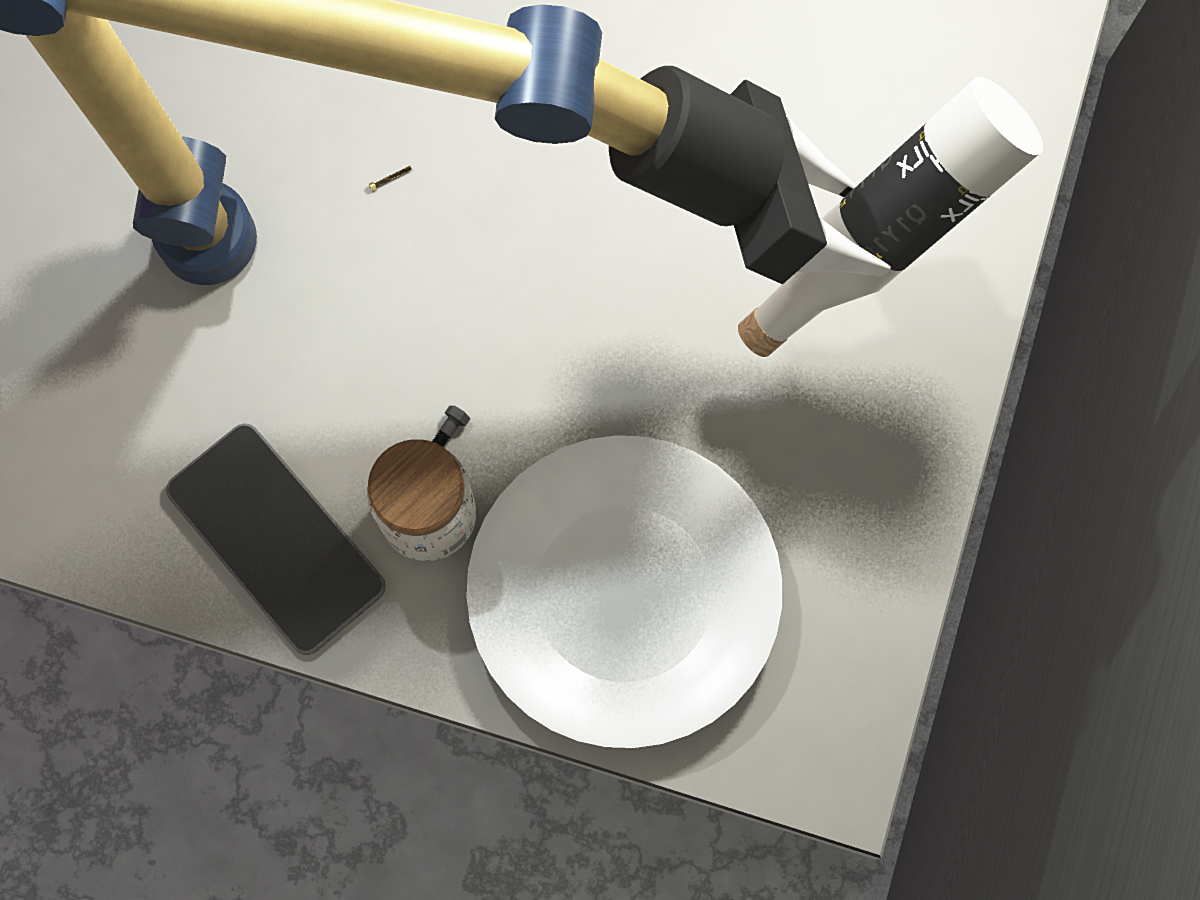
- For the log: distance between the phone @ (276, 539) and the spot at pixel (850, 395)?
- 41.4 centimeters
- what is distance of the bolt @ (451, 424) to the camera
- 124.5 centimeters
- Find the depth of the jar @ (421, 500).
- 114.8 centimeters
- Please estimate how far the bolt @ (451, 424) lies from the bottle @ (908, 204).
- 35.5 centimeters
